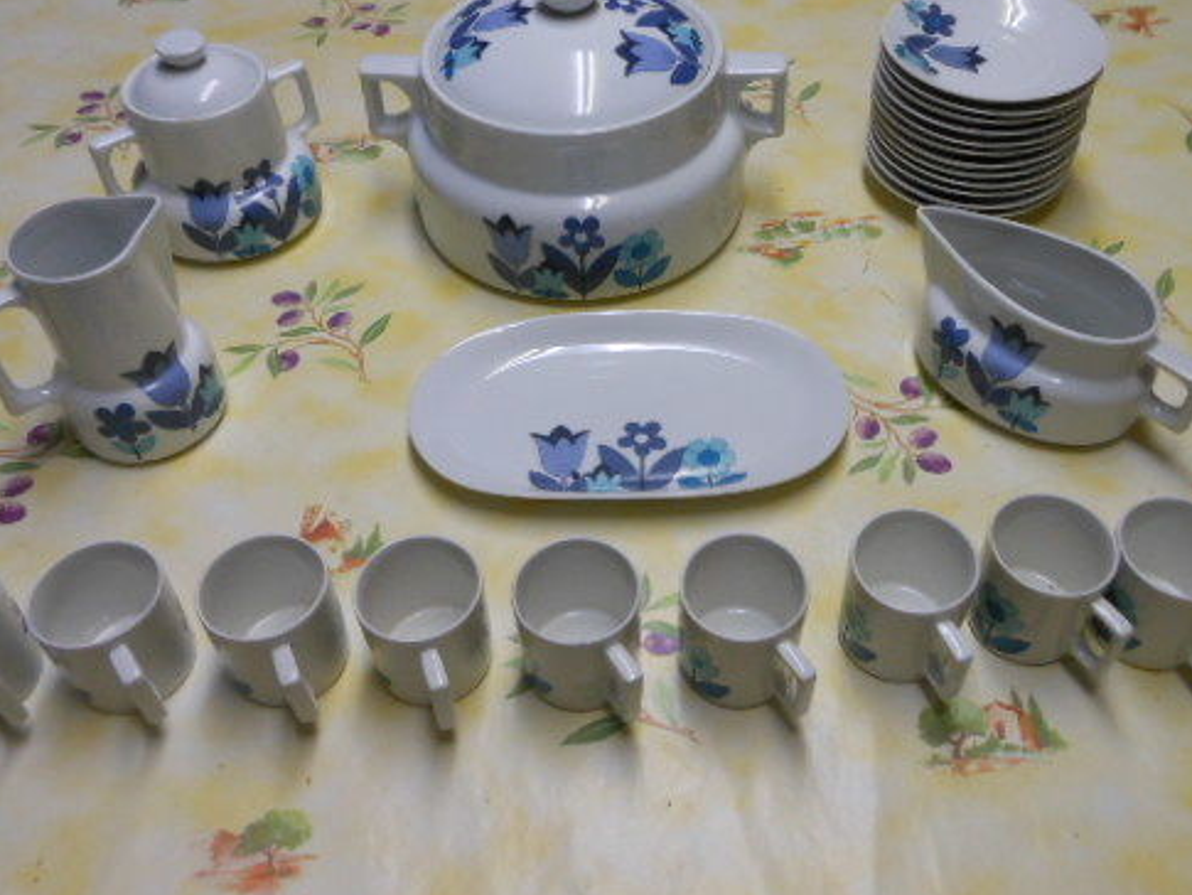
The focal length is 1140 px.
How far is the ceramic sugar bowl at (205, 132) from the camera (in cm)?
75.4
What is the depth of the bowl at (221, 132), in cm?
75.4
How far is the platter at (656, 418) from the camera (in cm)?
64.1
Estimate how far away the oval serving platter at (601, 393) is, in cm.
64.1
